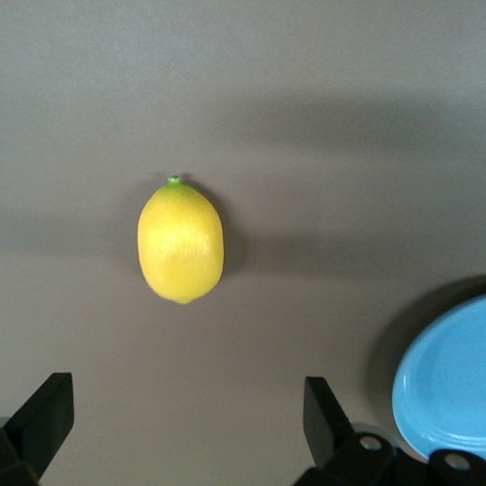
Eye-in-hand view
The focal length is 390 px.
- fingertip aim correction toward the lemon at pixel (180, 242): 12 millimeters left; 57 millimeters up
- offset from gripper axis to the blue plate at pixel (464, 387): 236 millimeters right; 80 millimeters down
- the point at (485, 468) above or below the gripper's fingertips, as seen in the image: below
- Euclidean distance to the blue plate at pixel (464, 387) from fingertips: 308 millimeters
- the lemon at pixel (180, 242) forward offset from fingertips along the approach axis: 101 millimeters
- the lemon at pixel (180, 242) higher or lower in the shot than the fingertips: higher
